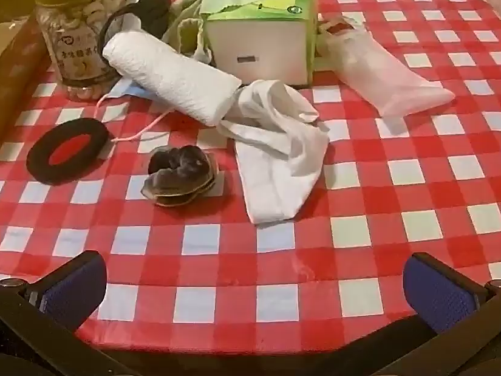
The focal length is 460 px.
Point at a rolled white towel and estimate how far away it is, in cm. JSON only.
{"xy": [170, 76], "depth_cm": 36.2}
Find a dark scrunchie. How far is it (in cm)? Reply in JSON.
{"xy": [180, 176], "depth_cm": 32.8}
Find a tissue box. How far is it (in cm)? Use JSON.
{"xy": [262, 36], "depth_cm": 40.8}
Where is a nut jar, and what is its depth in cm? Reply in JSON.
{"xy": [80, 25], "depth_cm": 41.4}
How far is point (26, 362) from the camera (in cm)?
5.7
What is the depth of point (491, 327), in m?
0.068
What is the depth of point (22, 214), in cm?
35.3
